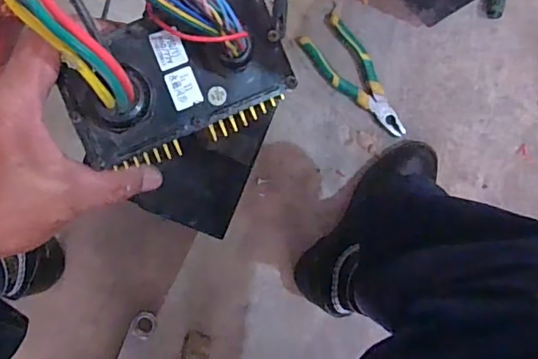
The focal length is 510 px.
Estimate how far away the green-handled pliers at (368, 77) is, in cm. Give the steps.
Opposite edges: (325, 22), (405, 130)
Actual size across the view ~ 19.3 cm
Size in pixels = sqrt((405 - 325)**2 + (130 - 22)**2) = 134 px
Depth = focal length * actual size / size in pixels = 510 * 19.3 / 134 = 73.5 cm
